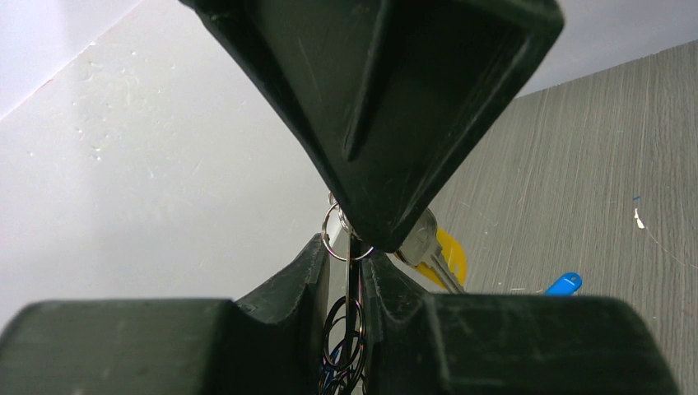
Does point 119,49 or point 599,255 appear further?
point 119,49

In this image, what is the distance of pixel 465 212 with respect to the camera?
571 mm

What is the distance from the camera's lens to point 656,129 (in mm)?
429

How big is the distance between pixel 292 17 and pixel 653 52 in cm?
64.9

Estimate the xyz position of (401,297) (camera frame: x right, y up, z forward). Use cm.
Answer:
(1.2, -2.2, 8.1)

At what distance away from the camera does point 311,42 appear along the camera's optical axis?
2.90 inches

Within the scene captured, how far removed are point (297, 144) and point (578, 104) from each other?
0.539 meters

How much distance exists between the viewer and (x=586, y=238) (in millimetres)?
410

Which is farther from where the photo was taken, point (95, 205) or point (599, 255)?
point (95, 205)

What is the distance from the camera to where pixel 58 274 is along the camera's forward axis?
53.9 cm

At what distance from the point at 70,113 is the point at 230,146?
260mm

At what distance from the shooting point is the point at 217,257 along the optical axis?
2.226 feet

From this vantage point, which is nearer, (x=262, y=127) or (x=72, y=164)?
(x=72, y=164)

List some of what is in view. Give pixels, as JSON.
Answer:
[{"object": "yellow-tagged key", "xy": [430, 243]}]

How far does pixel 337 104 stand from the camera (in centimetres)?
8.1

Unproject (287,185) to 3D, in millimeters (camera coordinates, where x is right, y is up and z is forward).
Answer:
(-134, 31, 783)

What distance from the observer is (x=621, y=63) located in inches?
21.01

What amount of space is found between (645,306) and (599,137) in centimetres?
24.2
